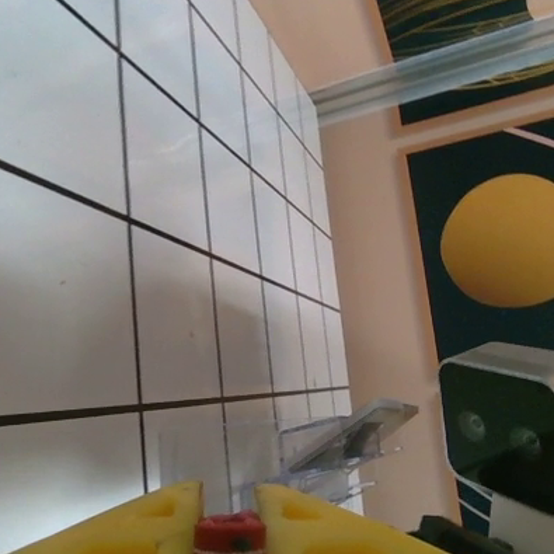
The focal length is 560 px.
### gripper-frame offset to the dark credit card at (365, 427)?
right by 7.3 cm, down by 10.4 cm, forward by 15.5 cm

